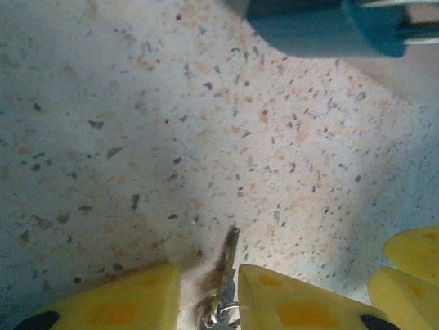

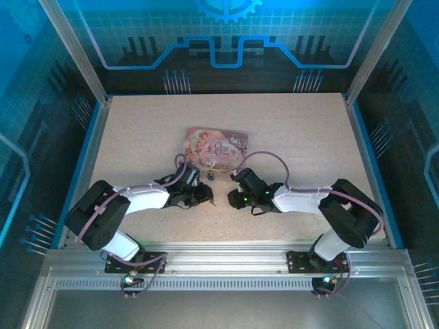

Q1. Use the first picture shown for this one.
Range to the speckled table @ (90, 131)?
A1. 69 millimeters

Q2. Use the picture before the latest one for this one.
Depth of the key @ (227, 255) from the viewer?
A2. 105 millimeters

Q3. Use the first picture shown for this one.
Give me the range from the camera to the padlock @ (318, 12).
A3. 57 millimeters

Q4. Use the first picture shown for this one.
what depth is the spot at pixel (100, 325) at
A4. 60 millimeters

